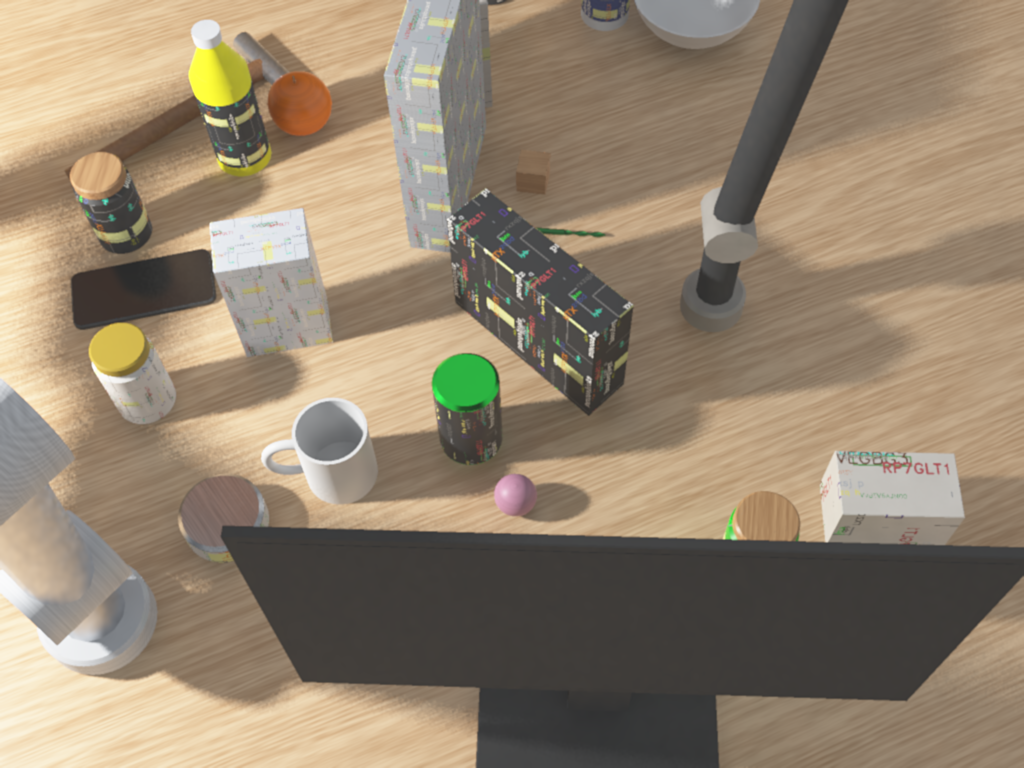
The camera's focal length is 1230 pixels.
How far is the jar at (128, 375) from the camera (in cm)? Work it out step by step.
Actual size ≈ 5.9 cm
Endpoints: (105, 387), (159, 359)
Size in the image = √((159 − 105)² + (387 − 359)²) = 61 px
Depth = focal length × actual size ÷ size in the image = 1230 × 5.9 ÷ 61 = 119.0 cm
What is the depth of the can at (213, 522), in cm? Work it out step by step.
Actual size ≈ 8.6 cm
Endpoints: (190, 546), (252, 484)
Size in the image = √((252 − 190)² + (546 − 484)²) = 88 px
Depth = focal length × actual size ÷ size in the image = 1230 × 8.6 ÷ 88 = 120.2 cm
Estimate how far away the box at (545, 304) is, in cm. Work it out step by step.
Actual size ≈ 24.0 cm
Endpoints: (447, 221), (624, 372)
Size in the image = √((624 − 447)² + (372 − 221)²) = 233 px
Depth = focal length × actual size ÷ size in the image = 1230 × 24.0 ÷ 233 = 126.7 cm
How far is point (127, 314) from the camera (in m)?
1.37
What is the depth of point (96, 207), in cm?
133.7
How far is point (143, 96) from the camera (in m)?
1.54
